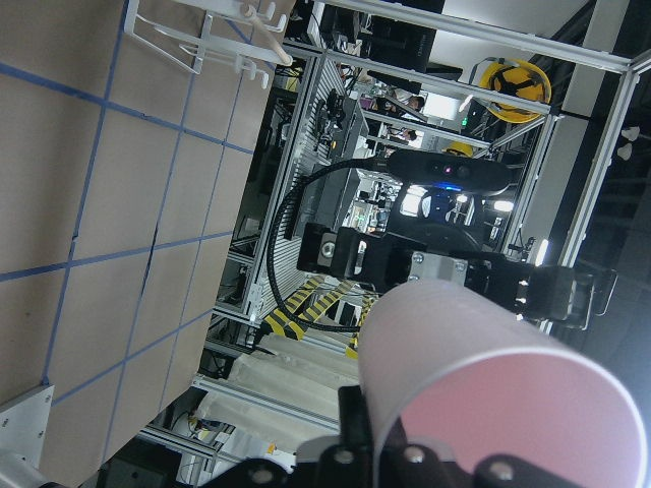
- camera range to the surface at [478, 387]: 17.6 centimetres
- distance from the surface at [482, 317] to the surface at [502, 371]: 4.2 centimetres
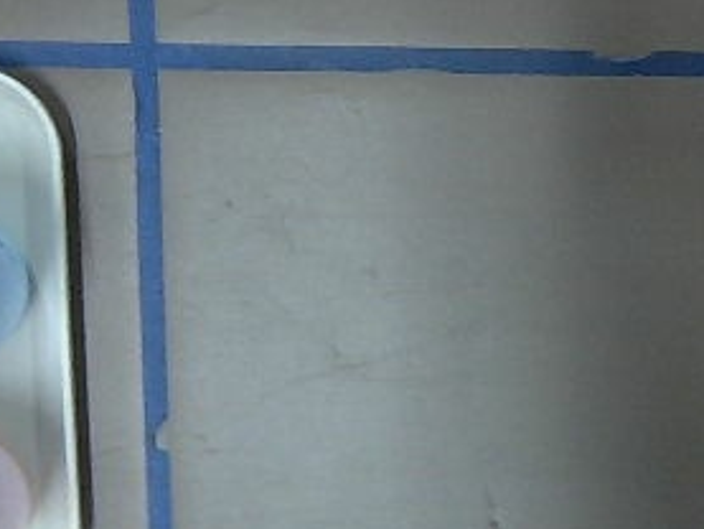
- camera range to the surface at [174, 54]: 47.0 centimetres
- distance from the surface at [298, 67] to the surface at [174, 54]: 4.9 centimetres
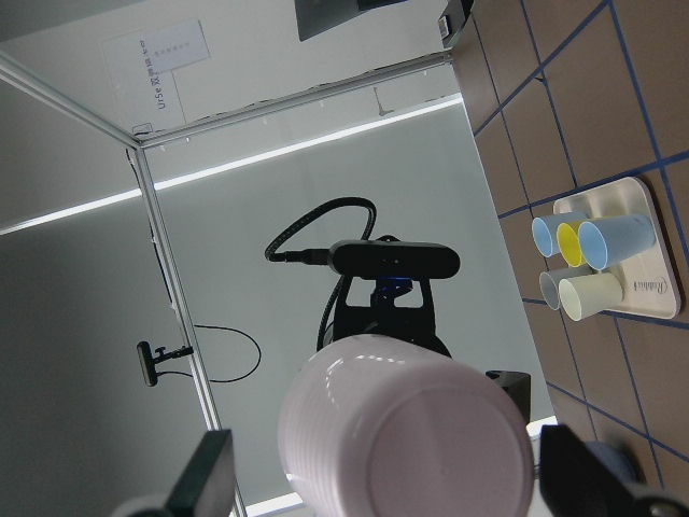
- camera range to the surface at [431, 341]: 31.2 centimetres
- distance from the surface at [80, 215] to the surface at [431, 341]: 269.5 centimetres
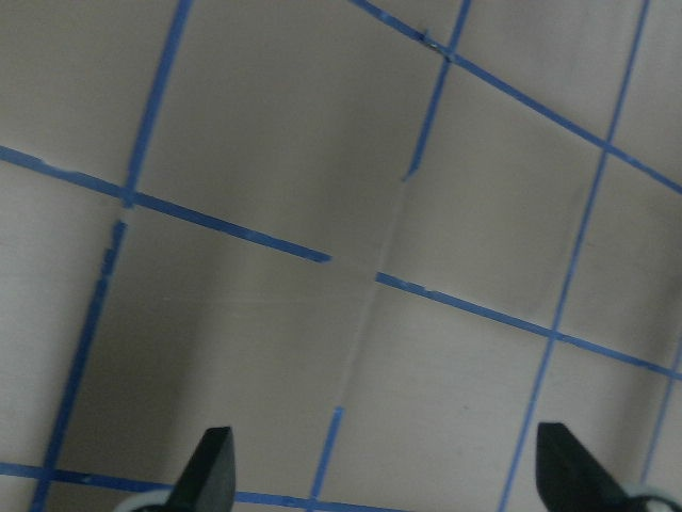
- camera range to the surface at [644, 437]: 68.4 centimetres
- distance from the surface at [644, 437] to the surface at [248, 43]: 71.1 centimetres
